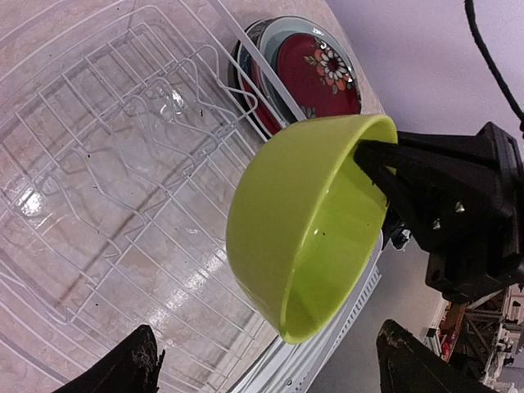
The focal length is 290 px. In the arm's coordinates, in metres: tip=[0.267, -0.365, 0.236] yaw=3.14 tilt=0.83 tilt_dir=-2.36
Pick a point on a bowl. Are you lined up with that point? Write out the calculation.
Bowl: at (308, 212)
Spot straight below the gripper: (132, 265)
Error right in the image ≈ 0.009 m
Error up in the image ≈ 0.045 m
Image right, in the arm's axes = (cos(yaw), sin(yaw)) = (cos(3.14), sin(3.14)) = (-1.000, 0.002)
Image up, in the arm's axes = (-sin(yaw), cos(yaw)) = (-0.002, -1.000)
Move = error right × image right + error up × image up = 0.009 × (-1.000, 0.002) + 0.045 × (-0.002, -1.000) = (-0.009, -0.045) m
Goal = tip + move = (0.267, -0.365) + (-0.009, -0.045) = (0.258, -0.410) m
Distance to move = √((-0.009)² + (-0.045)²) = 0.046 m
Lined up (within 0.02 m)? 0.046 ≥ 0.02, so no
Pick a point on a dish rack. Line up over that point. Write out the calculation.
Dish rack: at (128, 141)
Spot straight below the gripper: (132, 265)
Error right in the image ≈ -0.007 m
Error up in the image ≈ 0.129 m
Image right, in the arm's axes = (cos(yaw), sin(yaw)) = (cos(3.14), sin(3.14)) = (-1.000, 0.002)
Image up, in the arm's axes = (-sin(yaw), cos(yaw)) = (-0.002, -1.000)
Move = error right × image right + error up × image up = -0.007 × (-1.000, 0.002) + 0.129 × (-0.002, -1.000) = (0.007, -0.129) m
Goal = tip + move = (0.267, -0.365) + (0.007, -0.129) = (0.274, -0.494) m
Distance to move = √(0.007² + (-0.129)²) = 0.129 m
Lined up before moving (within 0.02 m)? 0.129 ≥ 0.02, so no
